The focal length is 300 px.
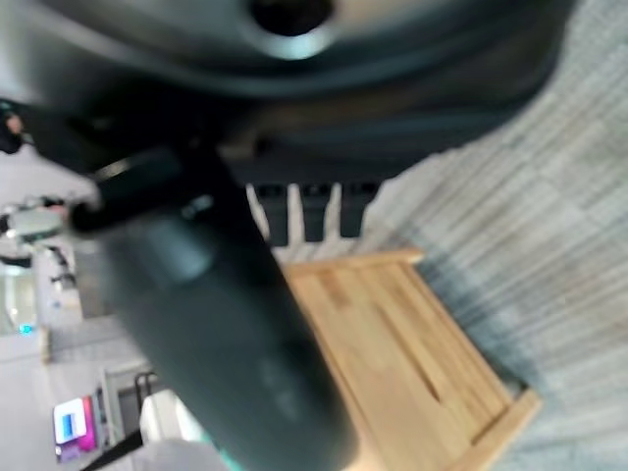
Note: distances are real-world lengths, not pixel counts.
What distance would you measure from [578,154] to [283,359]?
70.7 centimetres

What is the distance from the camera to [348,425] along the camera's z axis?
0.334ft

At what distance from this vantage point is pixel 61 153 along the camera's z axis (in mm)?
63

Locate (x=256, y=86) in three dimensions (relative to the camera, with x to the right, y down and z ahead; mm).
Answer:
(-10, -29, 53)

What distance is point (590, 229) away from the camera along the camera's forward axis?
540mm

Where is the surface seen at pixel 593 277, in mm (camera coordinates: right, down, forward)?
(523, 57, 544)

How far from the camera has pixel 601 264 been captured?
532 millimetres

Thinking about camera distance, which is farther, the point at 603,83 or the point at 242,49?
the point at 603,83

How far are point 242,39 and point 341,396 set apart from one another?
103 mm

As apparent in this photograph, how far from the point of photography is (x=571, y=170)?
55.3 cm

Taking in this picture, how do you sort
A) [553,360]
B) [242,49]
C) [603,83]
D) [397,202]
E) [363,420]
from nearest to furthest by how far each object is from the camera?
[242,49] < [363,420] < [603,83] < [553,360] < [397,202]

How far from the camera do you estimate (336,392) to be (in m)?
0.098

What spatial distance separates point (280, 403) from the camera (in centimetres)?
8.6

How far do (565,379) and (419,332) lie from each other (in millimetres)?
328

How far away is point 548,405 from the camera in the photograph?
2.055ft

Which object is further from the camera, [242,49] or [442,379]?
[442,379]

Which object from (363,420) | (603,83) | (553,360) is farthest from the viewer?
(553,360)

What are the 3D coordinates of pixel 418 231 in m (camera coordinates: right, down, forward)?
(0.305, -0.044, 0.846)

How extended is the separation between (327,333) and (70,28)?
48.3cm

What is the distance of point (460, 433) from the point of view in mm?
461

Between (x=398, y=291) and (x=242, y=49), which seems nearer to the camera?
(x=242, y=49)

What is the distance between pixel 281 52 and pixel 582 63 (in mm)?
743
